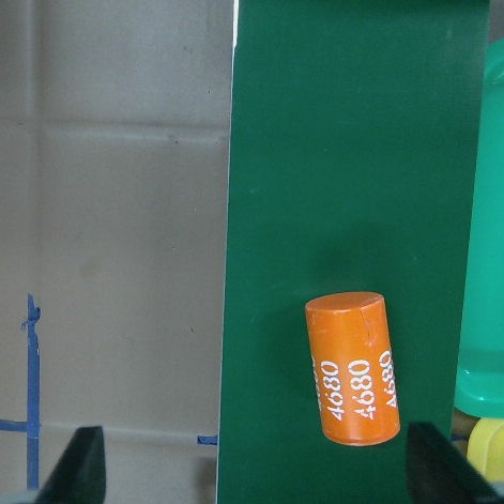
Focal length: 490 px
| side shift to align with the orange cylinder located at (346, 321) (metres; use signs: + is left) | -0.06 |
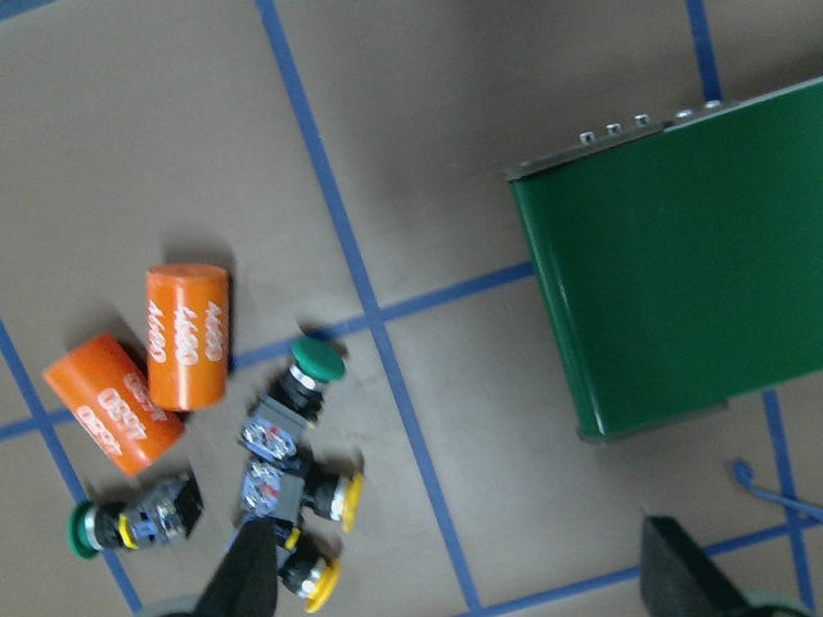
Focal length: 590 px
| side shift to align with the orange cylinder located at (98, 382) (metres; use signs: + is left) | 0.20 |
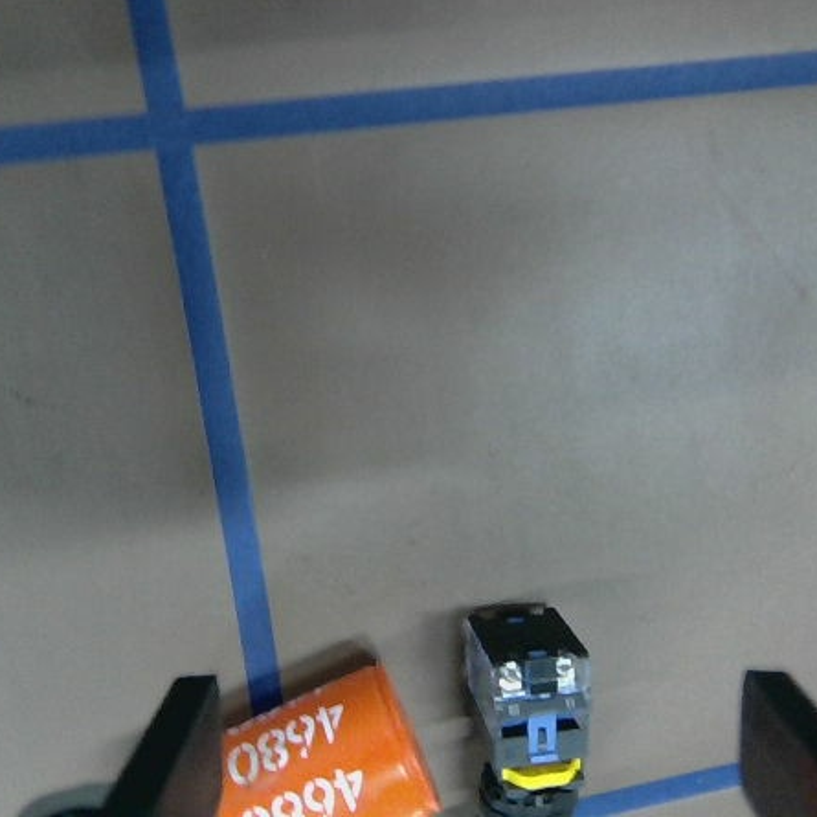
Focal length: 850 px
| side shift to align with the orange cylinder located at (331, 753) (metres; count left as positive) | 0.04 |
